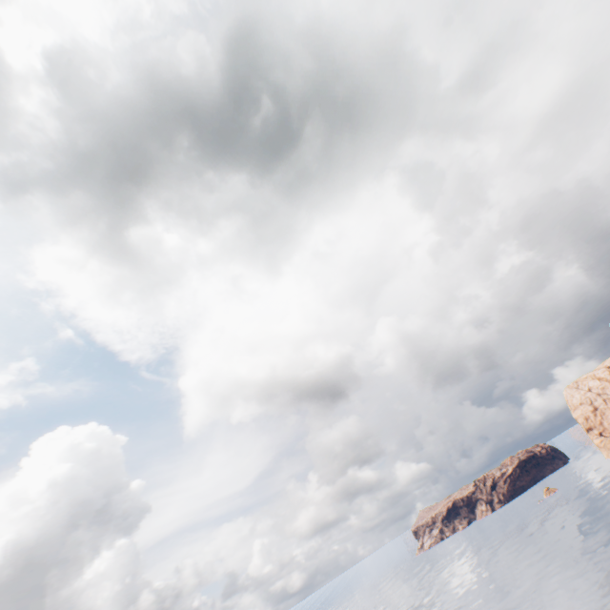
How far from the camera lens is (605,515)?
73.2 metres

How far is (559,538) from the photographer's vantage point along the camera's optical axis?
252 feet

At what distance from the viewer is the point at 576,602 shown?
49062mm

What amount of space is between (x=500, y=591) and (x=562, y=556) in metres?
15.7

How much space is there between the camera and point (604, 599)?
45.6m

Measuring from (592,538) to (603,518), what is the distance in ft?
35.7

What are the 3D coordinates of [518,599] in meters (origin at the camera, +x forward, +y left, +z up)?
(60.69, -42.58, -58.70)

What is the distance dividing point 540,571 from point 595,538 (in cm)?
1358

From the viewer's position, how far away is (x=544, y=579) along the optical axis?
6222cm

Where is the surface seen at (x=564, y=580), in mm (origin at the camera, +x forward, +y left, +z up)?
(57125, -48646, -51680)

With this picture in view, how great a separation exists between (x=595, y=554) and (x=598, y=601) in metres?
18.5

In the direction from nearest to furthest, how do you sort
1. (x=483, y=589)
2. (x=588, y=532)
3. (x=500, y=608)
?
(x=500, y=608)
(x=588, y=532)
(x=483, y=589)

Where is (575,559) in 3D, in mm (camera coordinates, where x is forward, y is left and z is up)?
(62375, -55260, -51947)

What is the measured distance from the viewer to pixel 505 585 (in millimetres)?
70125

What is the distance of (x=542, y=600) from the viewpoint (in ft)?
181

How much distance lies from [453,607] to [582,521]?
39.4m

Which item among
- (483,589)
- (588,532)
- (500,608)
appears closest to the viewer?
(500,608)

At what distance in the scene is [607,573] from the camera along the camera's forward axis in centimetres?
5125

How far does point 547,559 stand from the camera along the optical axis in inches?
2756

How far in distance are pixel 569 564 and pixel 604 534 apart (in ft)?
36.8

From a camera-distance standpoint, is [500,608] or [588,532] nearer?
[500,608]
